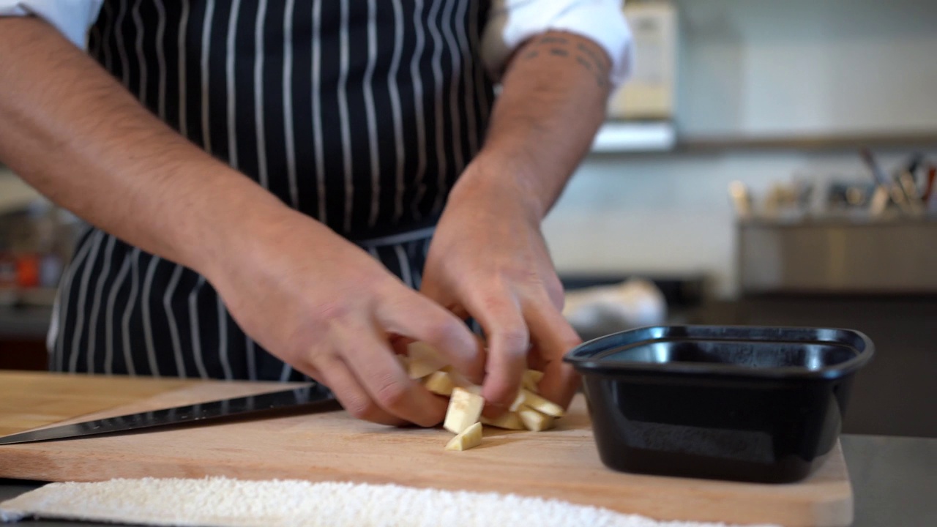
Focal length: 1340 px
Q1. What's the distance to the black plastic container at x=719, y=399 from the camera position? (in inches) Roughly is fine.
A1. 27 in

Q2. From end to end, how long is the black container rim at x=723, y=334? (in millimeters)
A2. 173 mm

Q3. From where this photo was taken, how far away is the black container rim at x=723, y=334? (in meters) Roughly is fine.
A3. 0.79 m

